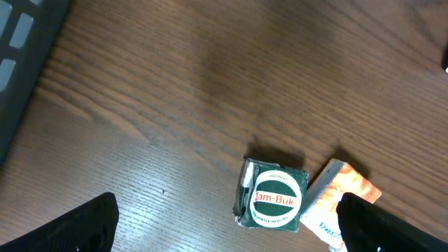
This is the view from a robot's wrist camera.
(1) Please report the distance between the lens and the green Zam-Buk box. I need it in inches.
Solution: Approx. 8 inches
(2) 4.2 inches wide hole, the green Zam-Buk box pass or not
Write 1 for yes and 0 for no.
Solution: 1
